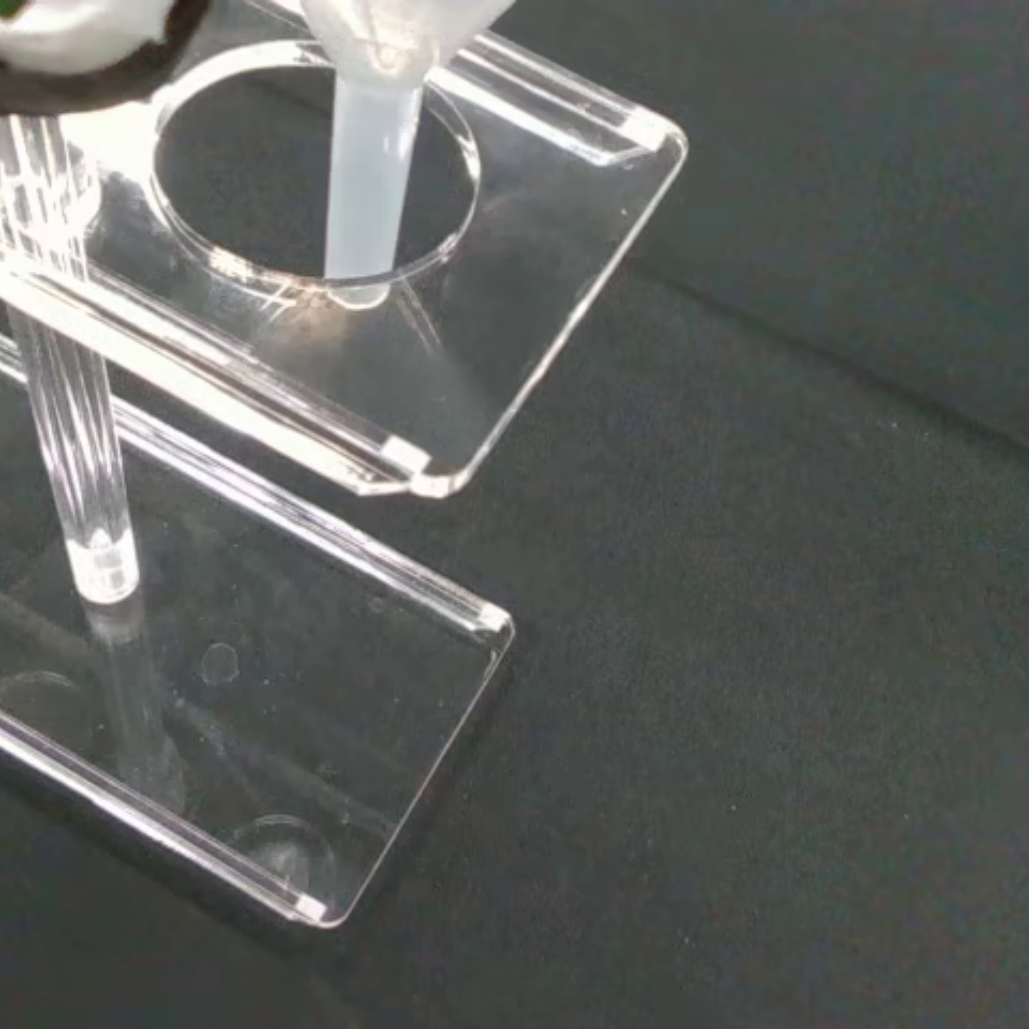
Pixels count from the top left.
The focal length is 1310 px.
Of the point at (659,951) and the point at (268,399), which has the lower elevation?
The point at (659,951)
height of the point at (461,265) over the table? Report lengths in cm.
Approx. 18.5 centimetres
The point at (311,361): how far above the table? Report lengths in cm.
Approx. 18.6 centimetres
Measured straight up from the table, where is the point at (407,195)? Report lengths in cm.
Approx. 18.5 centimetres
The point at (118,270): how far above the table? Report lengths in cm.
Approx. 18.5 centimetres
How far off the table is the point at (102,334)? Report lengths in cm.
Approx. 18.0 centimetres
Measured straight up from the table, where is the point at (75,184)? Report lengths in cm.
Approx. 18.6 centimetres
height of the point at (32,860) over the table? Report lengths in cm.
Approx. 0.0 centimetres
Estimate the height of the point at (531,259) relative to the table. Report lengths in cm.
Approx. 18.5 centimetres
